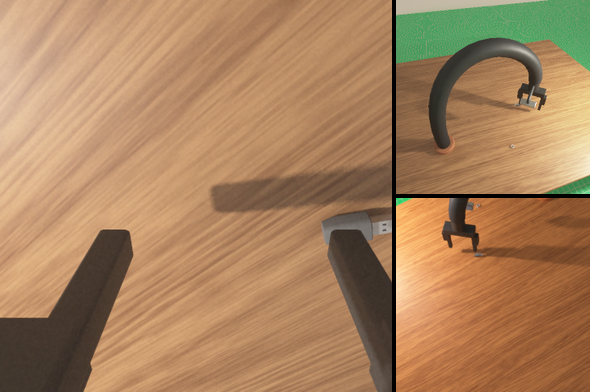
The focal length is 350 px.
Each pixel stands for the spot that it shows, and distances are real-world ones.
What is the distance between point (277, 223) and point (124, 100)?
0.099 meters

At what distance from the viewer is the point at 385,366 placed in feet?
0.312

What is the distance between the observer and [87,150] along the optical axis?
0.577 ft

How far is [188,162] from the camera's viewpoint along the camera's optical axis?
0.567 feet

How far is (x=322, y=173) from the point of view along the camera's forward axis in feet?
0.549

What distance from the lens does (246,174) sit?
173 mm

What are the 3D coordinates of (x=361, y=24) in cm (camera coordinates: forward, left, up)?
(13.2, -6.6, 6.8)

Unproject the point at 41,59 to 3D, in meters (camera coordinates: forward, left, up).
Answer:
(0.155, 0.065, 0.058)

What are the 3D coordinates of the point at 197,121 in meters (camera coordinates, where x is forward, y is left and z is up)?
(0.161, -0.001, 0.034)

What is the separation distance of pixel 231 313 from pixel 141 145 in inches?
4.91

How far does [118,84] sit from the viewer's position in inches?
6.18

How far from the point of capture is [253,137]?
162 millimetres

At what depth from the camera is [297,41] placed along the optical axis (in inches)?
5.46

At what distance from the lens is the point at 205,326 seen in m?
0.235

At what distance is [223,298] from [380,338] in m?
0.128
